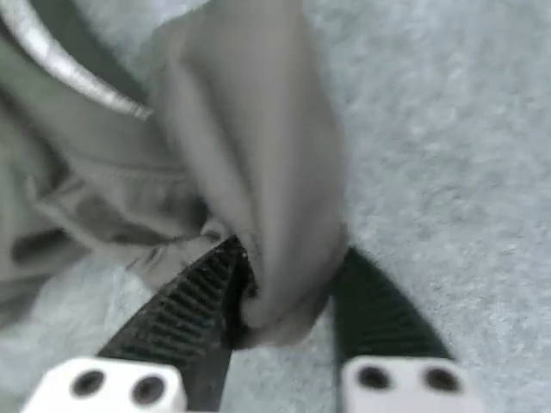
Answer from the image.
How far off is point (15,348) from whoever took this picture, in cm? 19.8 cm
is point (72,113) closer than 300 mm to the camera yes
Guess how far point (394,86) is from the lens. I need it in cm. 18.8 cm
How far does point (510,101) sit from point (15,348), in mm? 282 mm
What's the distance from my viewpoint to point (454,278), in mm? 229 mm
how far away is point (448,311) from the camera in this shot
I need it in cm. 23.5 cm
